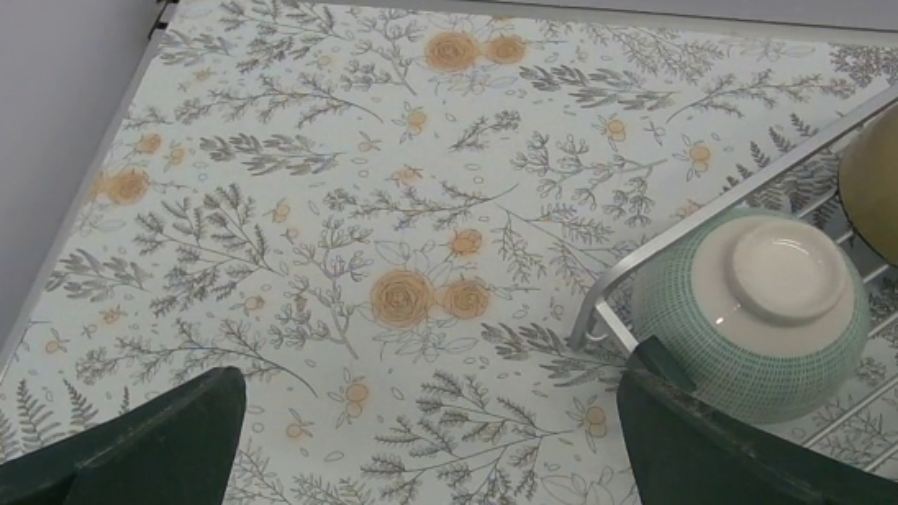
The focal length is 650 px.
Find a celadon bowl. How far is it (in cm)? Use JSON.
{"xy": [756, 302], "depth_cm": 27.4}
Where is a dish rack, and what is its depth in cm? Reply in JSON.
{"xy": [589, 325], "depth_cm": 34.3}
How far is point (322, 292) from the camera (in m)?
0.411
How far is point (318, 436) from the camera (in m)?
0.375
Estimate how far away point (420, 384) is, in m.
0.381
